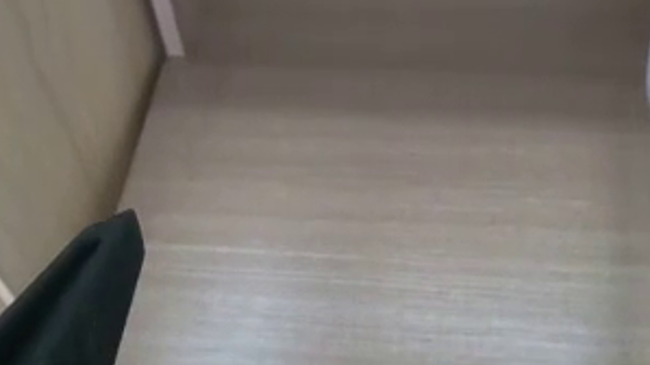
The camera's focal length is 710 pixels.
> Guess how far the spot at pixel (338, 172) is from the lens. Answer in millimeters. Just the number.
524
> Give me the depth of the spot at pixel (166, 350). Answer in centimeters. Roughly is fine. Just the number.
44
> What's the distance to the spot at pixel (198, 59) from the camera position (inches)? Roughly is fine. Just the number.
24
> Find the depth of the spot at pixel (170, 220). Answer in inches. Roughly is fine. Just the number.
20
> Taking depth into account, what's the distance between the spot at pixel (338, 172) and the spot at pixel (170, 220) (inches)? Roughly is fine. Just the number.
5
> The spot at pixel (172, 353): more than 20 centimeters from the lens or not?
Yep
